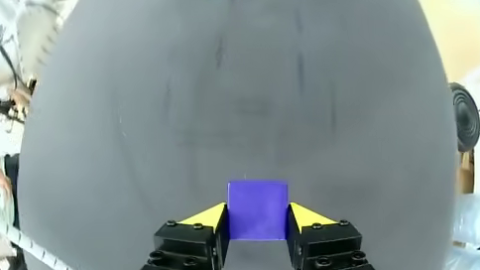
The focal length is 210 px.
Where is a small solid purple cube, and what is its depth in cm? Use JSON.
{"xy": [257, 205], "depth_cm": 9.7}
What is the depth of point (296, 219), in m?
0.09
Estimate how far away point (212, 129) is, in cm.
18.8
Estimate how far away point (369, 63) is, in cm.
20.4
